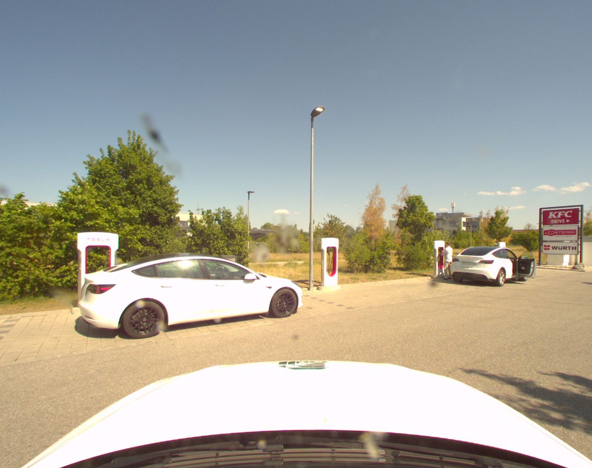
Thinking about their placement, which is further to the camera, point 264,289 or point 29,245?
point 29,245

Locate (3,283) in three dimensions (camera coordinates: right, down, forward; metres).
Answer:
(-7.55, 1.27, 7.81)

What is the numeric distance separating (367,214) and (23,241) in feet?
101

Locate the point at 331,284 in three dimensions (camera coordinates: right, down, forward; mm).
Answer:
(1264, 1810, 10792)

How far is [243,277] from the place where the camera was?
6.42 meters

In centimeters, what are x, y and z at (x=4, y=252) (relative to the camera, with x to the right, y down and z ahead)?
(-760, 48, 792)

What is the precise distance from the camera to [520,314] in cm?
688

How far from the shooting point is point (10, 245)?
7.82 metres

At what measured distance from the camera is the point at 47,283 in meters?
9.97

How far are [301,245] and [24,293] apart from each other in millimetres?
29755

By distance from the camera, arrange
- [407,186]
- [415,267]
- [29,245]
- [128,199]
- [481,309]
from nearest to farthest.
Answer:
[481,309], [29,245], [128,199], [415,267], [407,186]

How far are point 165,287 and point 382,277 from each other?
10359mm

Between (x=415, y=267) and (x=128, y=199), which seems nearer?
(x=128, y=199)

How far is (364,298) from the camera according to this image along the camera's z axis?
9136 millimetres

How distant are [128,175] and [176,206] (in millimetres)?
2071

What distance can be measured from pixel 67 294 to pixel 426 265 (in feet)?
56.9

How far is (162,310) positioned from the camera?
213 inches

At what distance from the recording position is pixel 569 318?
6459 mm

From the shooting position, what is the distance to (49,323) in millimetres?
5989

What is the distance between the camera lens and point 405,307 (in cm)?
775

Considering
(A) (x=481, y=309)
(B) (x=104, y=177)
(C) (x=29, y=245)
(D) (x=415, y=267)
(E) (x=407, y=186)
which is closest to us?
(A) (x=481, y=309)

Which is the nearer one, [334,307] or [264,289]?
[264,289]

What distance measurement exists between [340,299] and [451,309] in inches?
117
